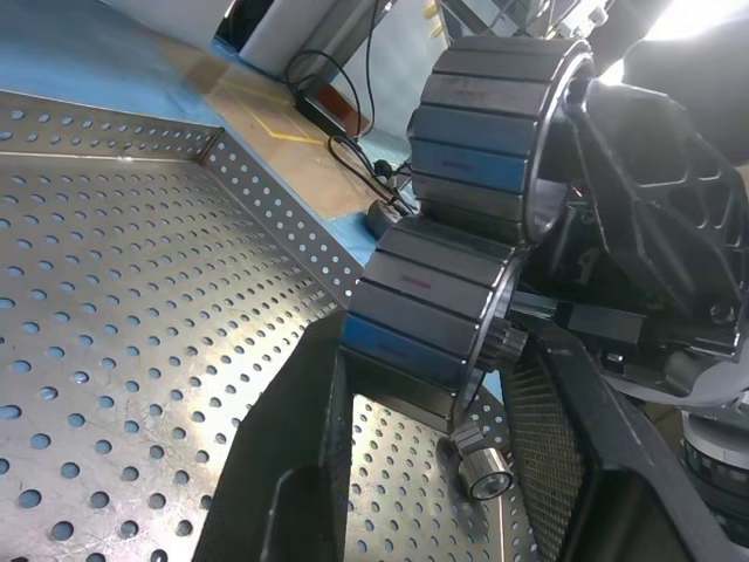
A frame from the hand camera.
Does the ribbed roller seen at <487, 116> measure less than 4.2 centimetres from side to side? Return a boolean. True
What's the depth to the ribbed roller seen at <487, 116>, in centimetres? Along the camera's viewing axis, the ribbed roller seen at <487, 116> is 8.1 centimetres out.
